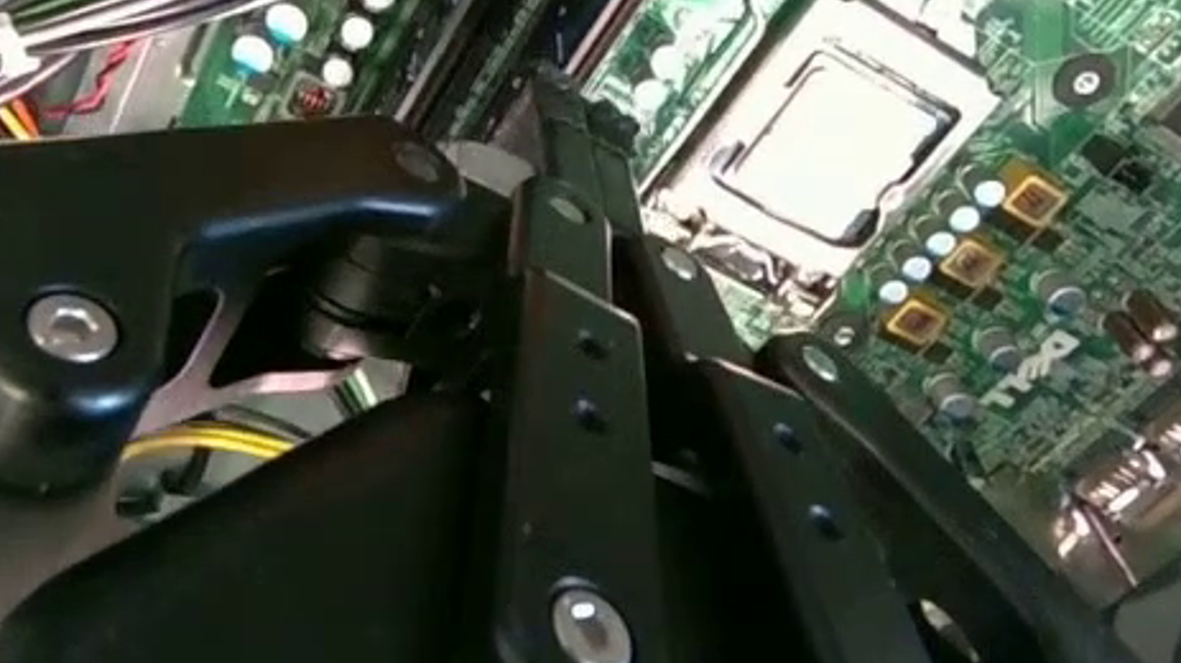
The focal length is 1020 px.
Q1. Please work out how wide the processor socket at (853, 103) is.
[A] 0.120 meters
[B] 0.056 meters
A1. B

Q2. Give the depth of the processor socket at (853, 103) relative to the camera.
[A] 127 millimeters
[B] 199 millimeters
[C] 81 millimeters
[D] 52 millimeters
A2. B

